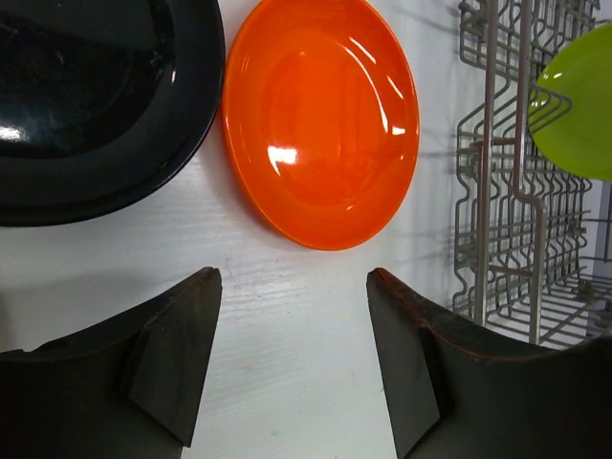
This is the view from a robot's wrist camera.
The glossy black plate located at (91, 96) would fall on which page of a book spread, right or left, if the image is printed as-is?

Left

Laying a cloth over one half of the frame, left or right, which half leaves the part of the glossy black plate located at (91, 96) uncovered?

Right

